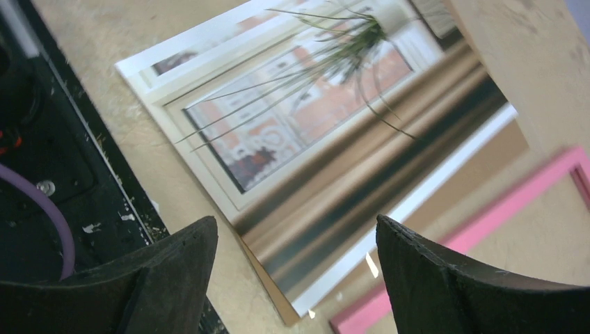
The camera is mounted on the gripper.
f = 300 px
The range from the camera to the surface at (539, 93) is 0.446 m.
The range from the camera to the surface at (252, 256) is 0.291 m.
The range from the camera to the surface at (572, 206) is 0.427 m.
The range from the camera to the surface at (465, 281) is 0.070 m.
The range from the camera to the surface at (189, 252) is 0.107 m.
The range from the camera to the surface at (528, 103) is 0.436 m.
